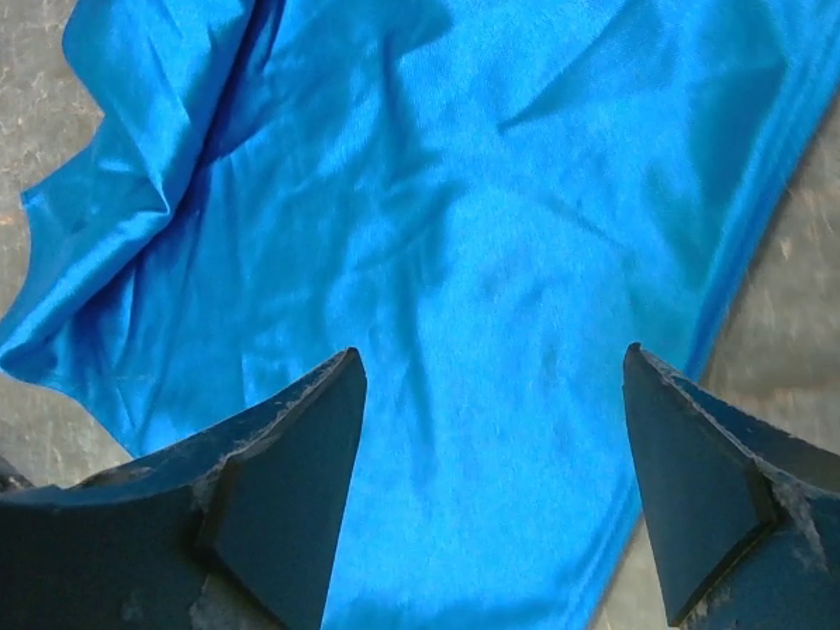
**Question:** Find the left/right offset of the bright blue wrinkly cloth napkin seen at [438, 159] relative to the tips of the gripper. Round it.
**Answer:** Left 2 centimeters.

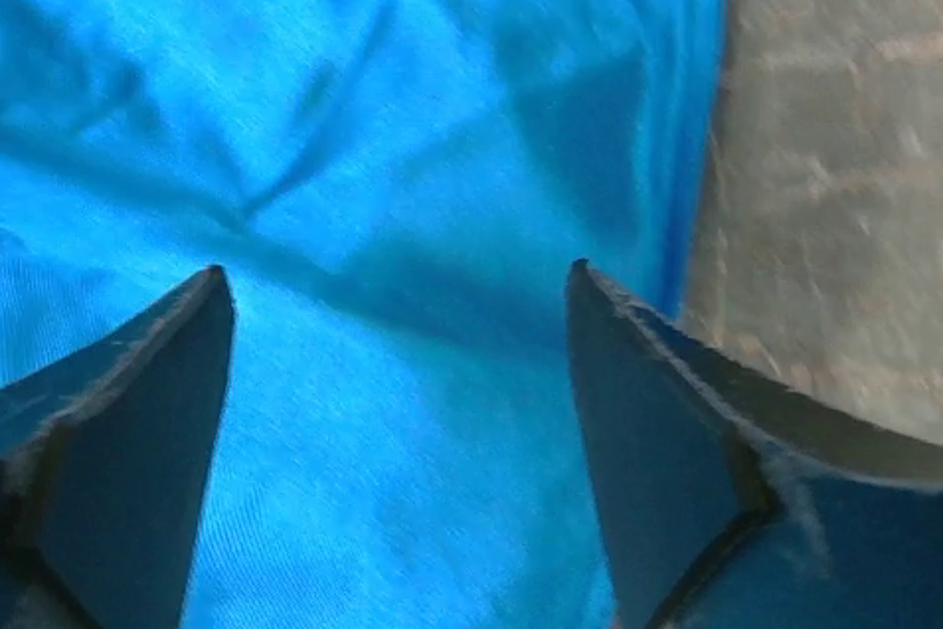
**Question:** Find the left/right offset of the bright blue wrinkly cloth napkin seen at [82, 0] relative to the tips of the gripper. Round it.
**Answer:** Left 8 centimeters.

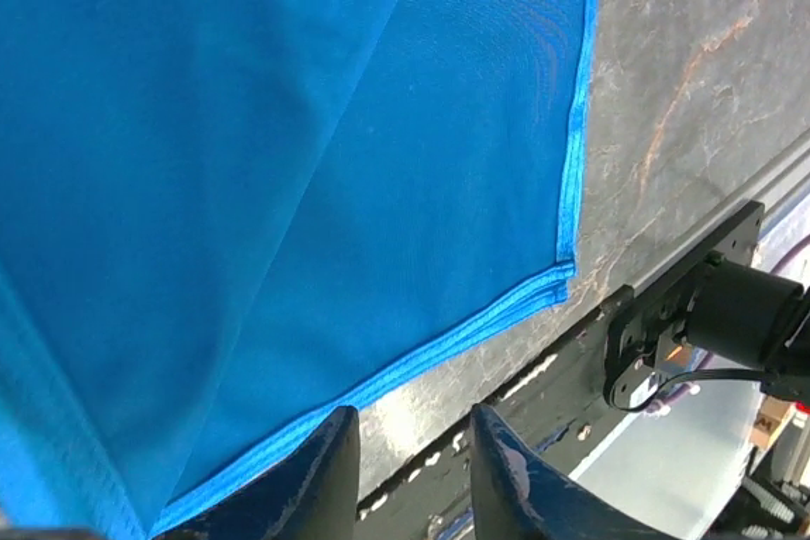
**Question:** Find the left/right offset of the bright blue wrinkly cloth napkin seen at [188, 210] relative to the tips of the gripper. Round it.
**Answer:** Left 6 centimeters.

